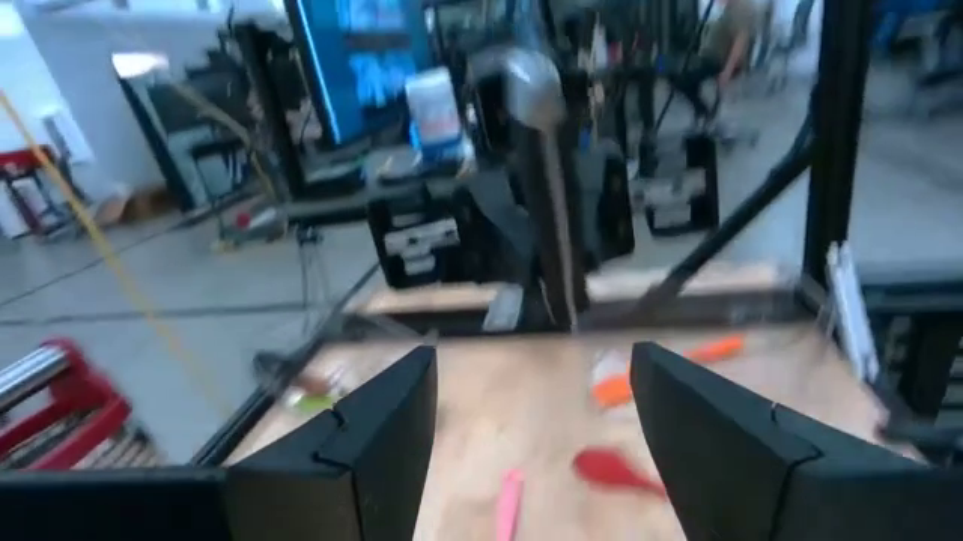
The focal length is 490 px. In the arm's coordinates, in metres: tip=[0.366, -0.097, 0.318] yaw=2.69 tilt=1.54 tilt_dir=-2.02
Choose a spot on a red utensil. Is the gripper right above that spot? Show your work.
Red utensil: at (599, 465)
Going straight down, the gripper lands: below the picture
Gap right in the picture ≈ 0.060 m
Gap up in the picture ≈ 0.279 m
Picture right, in the arm's axes = (cos(yaw), sin(yaw)) = (cos(2.69), sin(2.69)) = (-0.900, 0.436)
Picture up, in the arm's axes = (-sin(yaw), cos(yaw)) = (-0.436, -0.900)
Move = gap right × picture right + gap up × picture up = 0.060 × (-0.900, 0.436) + 0.279 × (-0.436, -0.900) = (-0.176, -0.225) m
Target = tip + move = (0.366, -0.097) + (-0.176, -0.225) = (0.190, -0.322) m
Distance to move = √((-0.176)² + (-0.225)²) = 0.286 m
Lined up (within 0.02 m)? 0.286 ≥ 0.02, so no
